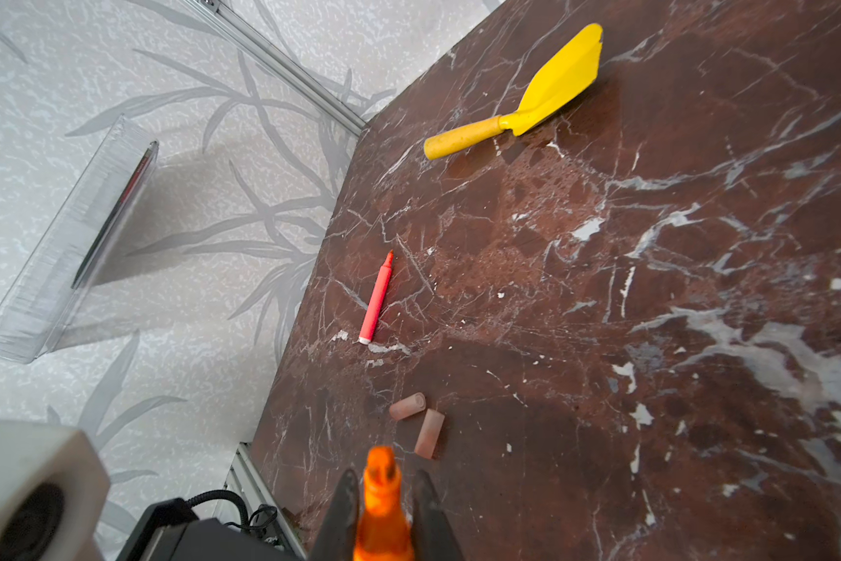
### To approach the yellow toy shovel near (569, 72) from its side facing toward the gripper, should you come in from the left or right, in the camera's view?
left

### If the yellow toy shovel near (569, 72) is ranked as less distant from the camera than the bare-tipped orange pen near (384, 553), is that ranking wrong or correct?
wrong

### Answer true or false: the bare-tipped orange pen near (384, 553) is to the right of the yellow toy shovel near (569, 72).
false

